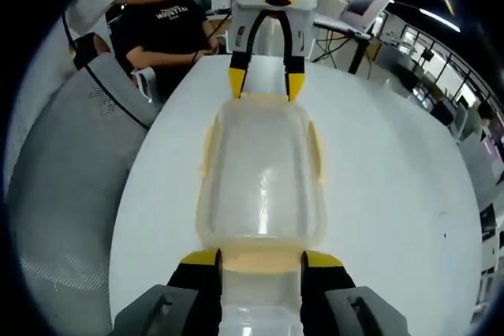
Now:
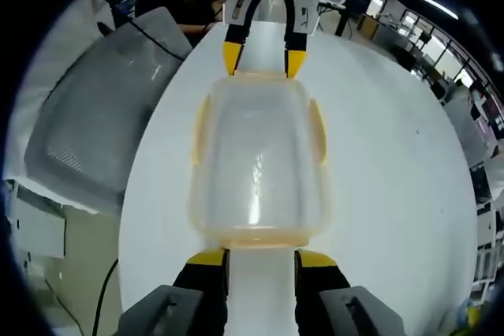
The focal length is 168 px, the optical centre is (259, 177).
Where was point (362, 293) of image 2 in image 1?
on the gripper
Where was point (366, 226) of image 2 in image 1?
out of view
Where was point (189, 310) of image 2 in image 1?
on the gripper
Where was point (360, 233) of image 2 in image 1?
out of view
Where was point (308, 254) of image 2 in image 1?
on the gripper
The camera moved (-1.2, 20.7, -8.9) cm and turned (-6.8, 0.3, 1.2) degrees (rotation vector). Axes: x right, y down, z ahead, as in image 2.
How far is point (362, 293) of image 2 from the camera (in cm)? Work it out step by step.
Same point in image 1: it moves with the camera, so can't triangulate
Depth ≈ 4.9 cm
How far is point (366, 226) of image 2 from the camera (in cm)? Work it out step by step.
Same point in image 1: out of view, so can't triangulate
Depth ≈ 18.4 cm
